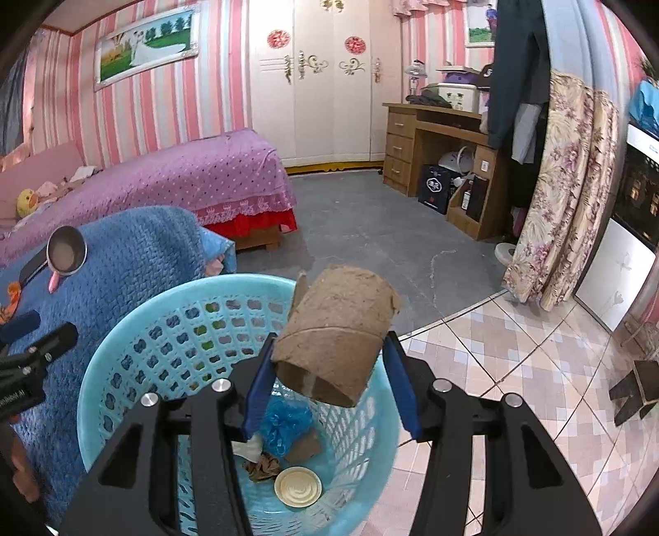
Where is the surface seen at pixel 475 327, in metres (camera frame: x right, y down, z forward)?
(0.531, 0.208, 0.807)

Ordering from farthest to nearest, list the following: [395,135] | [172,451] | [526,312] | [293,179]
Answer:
1. [293,179]
2. [395,135]
3. [526,312]
4. [172,451]

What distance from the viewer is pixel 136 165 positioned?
1.19 meters

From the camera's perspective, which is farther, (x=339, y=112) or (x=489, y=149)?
(x=339, y=112)

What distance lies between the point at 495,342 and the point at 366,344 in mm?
890

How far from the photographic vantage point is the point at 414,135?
159.0 centimetres

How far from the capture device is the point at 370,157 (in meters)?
2.52

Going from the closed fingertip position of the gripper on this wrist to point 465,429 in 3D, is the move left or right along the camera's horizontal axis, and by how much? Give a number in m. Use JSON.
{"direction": "right", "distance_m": 0.036}

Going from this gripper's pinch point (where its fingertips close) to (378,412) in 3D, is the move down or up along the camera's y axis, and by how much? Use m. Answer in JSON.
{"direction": "down", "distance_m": 0.053}

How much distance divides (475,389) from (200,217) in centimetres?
117.3

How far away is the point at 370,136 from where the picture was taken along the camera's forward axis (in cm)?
238.3

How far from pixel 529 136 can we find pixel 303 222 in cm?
130.8

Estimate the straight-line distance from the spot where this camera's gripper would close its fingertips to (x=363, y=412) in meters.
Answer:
0.09

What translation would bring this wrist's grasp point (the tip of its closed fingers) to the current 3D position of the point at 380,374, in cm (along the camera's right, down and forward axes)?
(3.2, 3.1, 2.4)

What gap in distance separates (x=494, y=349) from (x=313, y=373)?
2.908 feet

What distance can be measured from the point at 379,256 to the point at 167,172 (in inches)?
40.32

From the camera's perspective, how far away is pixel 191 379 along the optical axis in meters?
0.25

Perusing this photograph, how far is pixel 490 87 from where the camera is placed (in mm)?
802

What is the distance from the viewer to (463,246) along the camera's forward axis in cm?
126.7

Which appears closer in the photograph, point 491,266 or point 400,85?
point 491,266

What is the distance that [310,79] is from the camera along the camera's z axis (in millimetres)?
1864

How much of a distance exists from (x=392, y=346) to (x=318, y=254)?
3.622 feet

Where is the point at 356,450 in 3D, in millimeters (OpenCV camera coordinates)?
(21, 145, 167)

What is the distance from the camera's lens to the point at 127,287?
23.7 centimetres

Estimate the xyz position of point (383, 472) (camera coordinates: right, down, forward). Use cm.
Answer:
(2.8, 10.5, 10.0)

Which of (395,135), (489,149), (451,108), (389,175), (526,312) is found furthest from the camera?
(389,175)
